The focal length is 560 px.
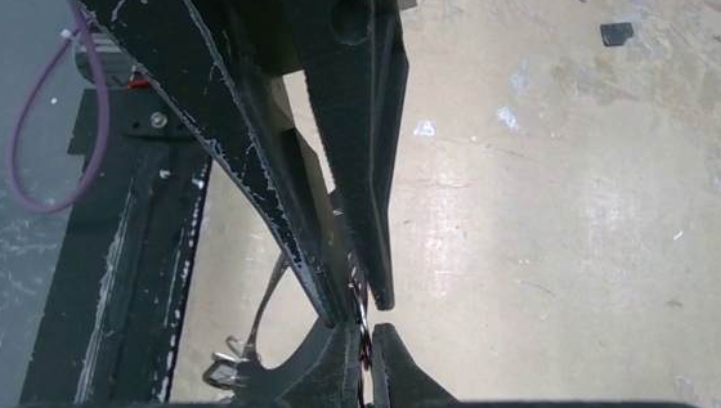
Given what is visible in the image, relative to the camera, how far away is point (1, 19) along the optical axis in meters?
0.56

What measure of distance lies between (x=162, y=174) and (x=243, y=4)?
38.8 centimetres

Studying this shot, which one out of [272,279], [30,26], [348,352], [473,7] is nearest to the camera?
[348,352]

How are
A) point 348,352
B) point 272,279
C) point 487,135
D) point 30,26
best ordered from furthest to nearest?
point 30,26, point 487,135, point 272,279, point 348,352

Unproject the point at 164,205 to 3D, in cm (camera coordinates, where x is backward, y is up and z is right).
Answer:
(-47.1, -0.1, -16.4)

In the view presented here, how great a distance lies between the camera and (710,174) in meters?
0.43

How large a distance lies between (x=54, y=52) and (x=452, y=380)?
18.35 inches

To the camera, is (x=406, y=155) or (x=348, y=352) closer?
(x=348, y=352)

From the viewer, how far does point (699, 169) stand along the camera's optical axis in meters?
0.43

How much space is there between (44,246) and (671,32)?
565mm

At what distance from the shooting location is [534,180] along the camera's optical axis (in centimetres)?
44.7

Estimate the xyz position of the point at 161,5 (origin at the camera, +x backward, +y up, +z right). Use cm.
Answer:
(-10.5, 3.7, -3.7)

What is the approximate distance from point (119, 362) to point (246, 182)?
1.175 feet

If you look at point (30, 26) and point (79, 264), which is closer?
point (79, 264)

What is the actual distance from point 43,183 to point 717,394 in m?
0.56

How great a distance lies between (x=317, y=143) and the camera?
0.49 meters

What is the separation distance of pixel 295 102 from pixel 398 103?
355mm

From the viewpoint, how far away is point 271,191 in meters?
0.13

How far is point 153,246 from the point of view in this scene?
459 mm

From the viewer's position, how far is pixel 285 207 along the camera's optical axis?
0.436ft

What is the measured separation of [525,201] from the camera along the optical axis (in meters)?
0.44

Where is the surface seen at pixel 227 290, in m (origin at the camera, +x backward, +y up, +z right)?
(-0.443, -0.068, -0.105)

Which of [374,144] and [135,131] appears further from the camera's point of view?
[135,131]
